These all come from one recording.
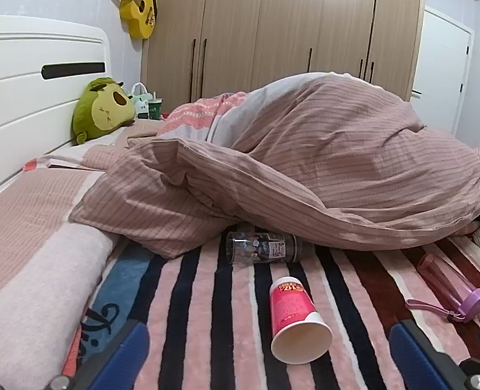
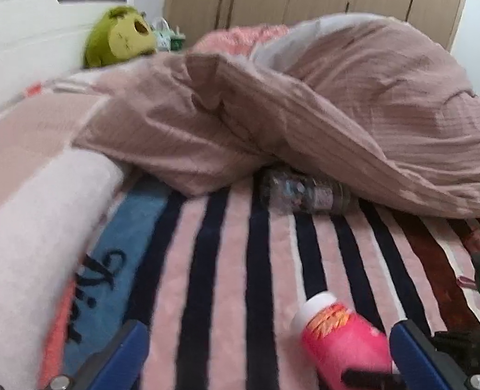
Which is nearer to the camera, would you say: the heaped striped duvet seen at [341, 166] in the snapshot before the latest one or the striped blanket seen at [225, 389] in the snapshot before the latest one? The striped blanket.
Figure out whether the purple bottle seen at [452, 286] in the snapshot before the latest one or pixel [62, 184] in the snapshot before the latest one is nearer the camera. The purple bottle seen at [452, 286] in the snapshot before the latest one.
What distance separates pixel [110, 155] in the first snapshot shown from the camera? 766 millimeters.
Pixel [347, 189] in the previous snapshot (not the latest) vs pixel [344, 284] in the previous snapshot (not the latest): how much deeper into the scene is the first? 88 millimeters.
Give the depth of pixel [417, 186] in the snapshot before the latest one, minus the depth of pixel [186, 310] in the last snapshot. 249 millimeters.
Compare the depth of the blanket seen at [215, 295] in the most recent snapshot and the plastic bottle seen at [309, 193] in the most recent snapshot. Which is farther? The plastic bottle.
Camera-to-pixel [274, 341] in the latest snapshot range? 265 millimeters.
